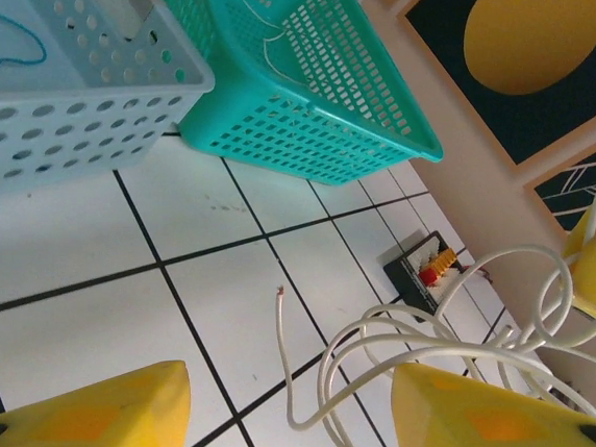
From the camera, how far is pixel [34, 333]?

About 7.2 inches.

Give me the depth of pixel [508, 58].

24.5 inches.

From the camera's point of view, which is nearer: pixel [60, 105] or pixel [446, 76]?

Pixel [60, 105] is closest.

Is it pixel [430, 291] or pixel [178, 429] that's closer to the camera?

Going with pixel [178, 429].

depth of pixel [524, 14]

23.8 inches.

